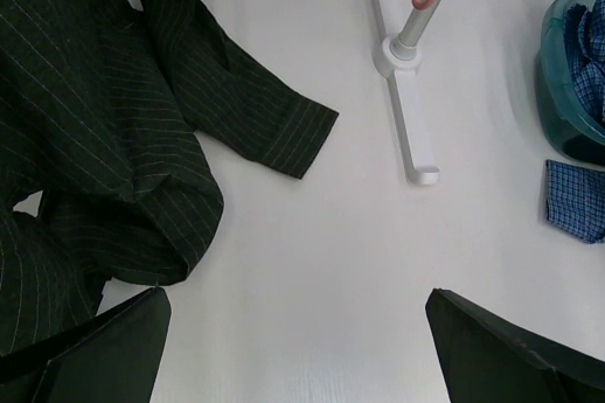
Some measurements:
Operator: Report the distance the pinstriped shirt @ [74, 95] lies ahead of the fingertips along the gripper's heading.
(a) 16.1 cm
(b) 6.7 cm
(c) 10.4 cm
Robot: (a)
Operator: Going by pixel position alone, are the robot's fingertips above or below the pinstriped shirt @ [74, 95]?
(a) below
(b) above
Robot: (a)
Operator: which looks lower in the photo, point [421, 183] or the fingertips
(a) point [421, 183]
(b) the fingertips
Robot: (b)
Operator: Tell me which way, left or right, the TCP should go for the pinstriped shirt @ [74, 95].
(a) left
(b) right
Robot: (a)
